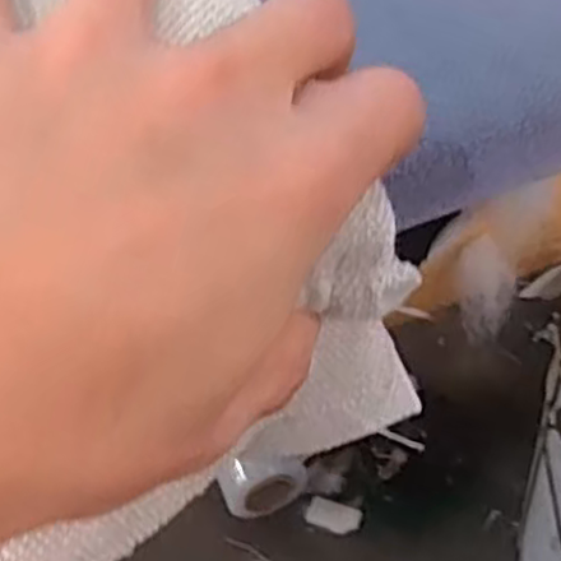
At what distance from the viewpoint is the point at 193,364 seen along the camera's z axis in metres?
0.136

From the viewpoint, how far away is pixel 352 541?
962 mm

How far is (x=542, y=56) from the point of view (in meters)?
0.267

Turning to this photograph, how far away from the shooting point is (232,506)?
37.82 inches

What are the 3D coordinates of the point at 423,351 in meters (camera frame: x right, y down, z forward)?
(0.175, 0.084, 1.103)

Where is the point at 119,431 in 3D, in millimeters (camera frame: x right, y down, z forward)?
(-24, 22, 128)

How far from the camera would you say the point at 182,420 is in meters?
0.140

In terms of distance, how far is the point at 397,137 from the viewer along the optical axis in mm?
178

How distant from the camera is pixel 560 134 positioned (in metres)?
0.258

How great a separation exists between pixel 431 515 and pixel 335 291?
819 mm

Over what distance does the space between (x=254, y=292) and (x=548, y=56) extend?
0.167 m

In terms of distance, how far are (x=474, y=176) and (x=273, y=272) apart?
0.410ft

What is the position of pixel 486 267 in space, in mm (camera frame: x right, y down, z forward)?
(77, -6, 336)

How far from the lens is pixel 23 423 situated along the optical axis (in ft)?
0.381

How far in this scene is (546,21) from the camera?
0.279 m

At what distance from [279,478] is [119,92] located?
2.780 feet
